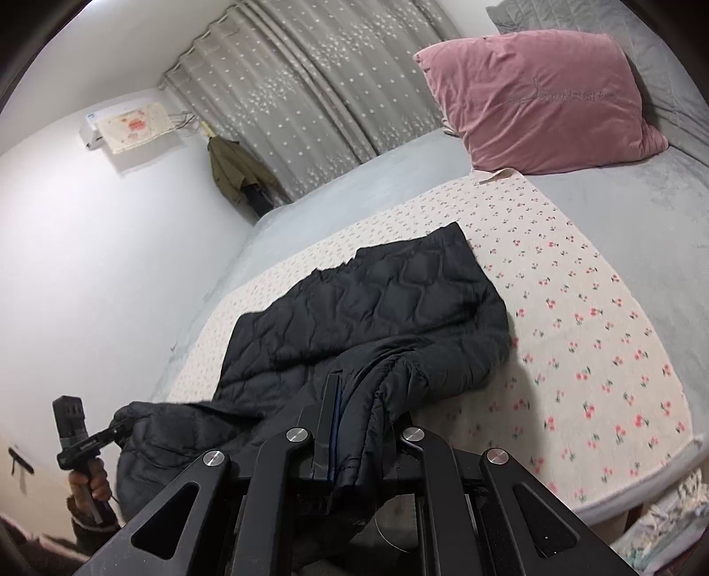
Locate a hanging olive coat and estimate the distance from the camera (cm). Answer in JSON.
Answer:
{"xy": [235, 173], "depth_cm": 218.9}

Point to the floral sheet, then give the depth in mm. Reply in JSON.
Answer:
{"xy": [576, 337], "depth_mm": 238}

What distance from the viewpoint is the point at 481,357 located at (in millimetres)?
237

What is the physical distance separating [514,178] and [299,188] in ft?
7.93

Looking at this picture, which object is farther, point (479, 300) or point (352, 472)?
point (479, 300)

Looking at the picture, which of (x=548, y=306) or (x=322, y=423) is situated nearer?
(x=322, y=423)

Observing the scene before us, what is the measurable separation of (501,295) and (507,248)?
0.11m

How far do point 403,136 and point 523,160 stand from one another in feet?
6.64

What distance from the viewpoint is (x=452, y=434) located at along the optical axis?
254 millimetres

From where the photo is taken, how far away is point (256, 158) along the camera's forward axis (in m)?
2.40

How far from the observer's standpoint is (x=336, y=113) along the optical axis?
200.9cm

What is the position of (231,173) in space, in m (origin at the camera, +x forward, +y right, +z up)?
(2.179, -1.169, 1.275)

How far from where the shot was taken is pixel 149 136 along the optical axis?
1.49 meters

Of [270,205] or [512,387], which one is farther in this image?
[270,205]

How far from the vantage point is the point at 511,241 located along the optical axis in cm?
40.2

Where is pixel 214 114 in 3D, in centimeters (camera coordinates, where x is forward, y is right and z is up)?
(205.8, -147.5, 202.5)

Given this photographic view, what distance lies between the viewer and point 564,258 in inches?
12.48

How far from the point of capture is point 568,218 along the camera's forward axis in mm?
359

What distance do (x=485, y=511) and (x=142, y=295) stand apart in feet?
6.52
